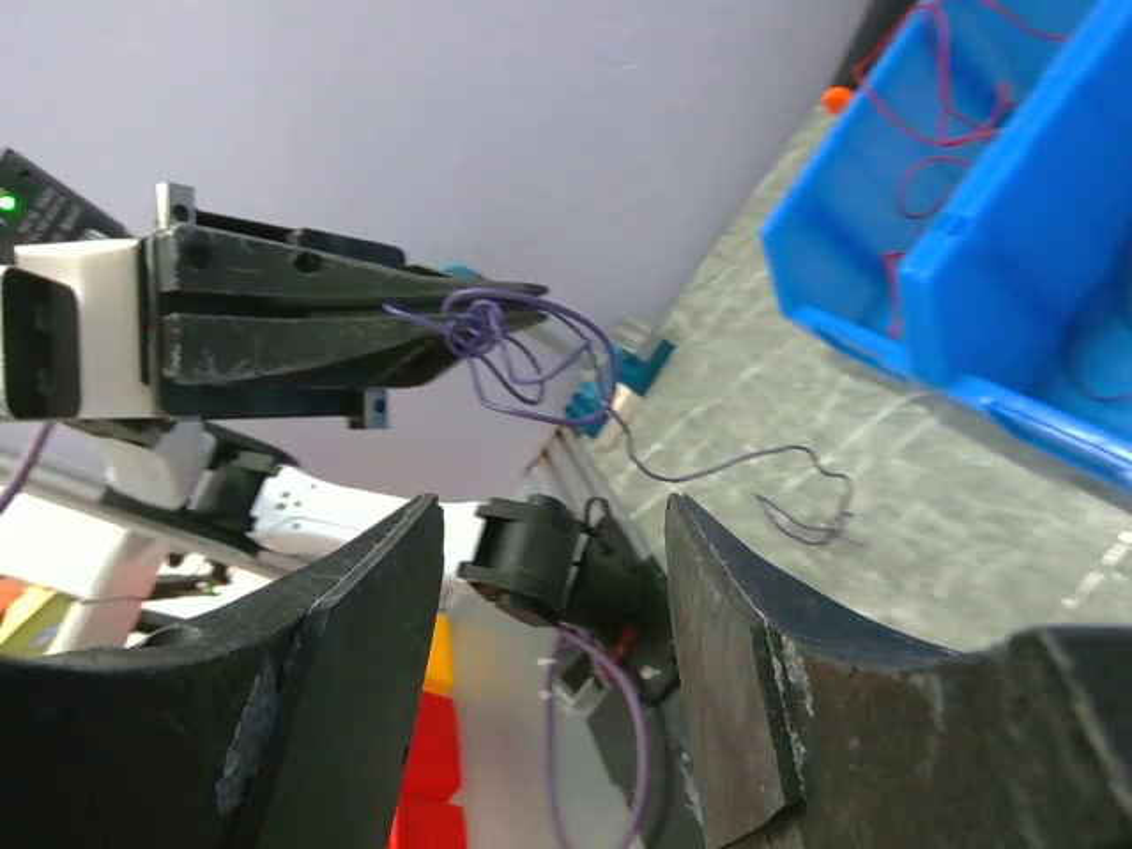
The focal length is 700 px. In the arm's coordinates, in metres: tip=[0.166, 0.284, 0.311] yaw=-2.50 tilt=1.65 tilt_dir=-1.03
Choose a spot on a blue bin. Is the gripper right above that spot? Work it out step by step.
Blue bin: pixel (1016, 282)
Where the gripper would land: right of the image
Gap right in the image ≈ 0.084 m (measured parallel to the ground, though from here the point appears left of the landing spot)
Gap up in the image ≈ 0.218 m
Image right, in the arm's axes = (cos(yaw), sin(yaw)) = (cos(-2.50), sin(-2.50)) = (-0.801, -0.598)
Image up, in the arm's axes = (-sin(yaw), cos(yaw)) = (0.598, -0.801)
Move = gap right × image right + gap up × image up = 0.084 × (-0.801, -0.598) + 0.218 × (0.598, -0.801) = (0.063, -0.225) m
New position = tip + move = (0.166, 0.284) + (0.063, -0.225) = (0.229, 0.059) m
Distance to move = √(0.063² + (-0.225)²) = 0.234 m
Lined up (within 0.02 m)? 0.234 ≥ 0.02, so no
